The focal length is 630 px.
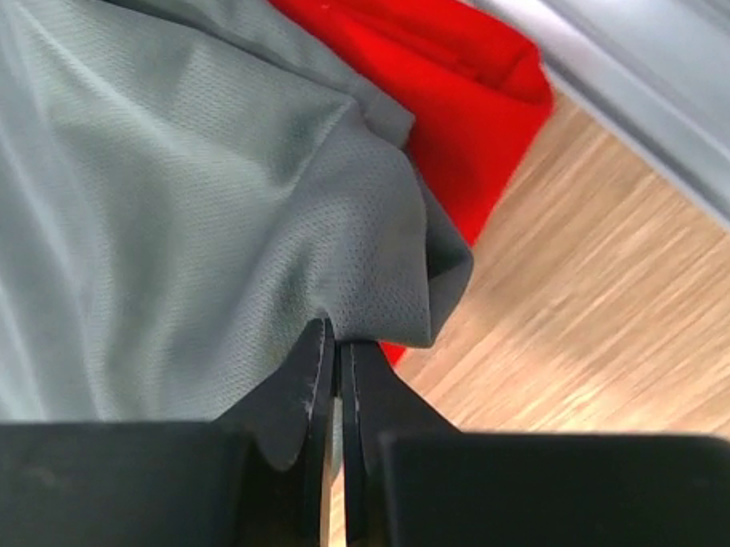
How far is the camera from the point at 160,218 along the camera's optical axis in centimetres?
20.0

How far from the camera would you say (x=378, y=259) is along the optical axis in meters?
0.143

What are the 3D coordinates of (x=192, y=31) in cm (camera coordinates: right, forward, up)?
(-5.1, 18.4, 7.2)

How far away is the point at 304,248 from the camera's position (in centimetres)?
15.5

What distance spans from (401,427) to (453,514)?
0.050 meters

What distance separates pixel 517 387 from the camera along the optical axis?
197mm

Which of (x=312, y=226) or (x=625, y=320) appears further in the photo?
(x=625, y=320)

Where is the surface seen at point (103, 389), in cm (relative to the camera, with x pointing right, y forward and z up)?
(-9.0, 21.3, -4.0)

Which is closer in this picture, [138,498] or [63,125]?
[138,498]

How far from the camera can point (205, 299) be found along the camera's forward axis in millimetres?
196

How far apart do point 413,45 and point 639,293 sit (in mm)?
92

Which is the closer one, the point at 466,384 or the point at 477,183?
the point at 477,183

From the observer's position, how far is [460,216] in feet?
0.595

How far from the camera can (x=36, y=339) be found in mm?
236

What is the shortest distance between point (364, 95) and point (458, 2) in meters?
0.035

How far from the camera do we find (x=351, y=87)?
0.582ft

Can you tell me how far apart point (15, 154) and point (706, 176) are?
0.743ft

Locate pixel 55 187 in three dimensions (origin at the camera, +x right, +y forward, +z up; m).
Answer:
(-0.109, 0.217, 0.030)

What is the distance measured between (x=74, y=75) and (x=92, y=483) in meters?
0.194

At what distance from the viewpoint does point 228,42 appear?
0.187 m

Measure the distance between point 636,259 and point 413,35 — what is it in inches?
3.42

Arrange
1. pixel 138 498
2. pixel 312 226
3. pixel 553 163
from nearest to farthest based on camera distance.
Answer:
1. pixel 138 498
2. pixel 312 226
3. pixel 553 163

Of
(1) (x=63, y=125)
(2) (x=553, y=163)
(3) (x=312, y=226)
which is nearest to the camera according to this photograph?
(3) (x=312, y=226)
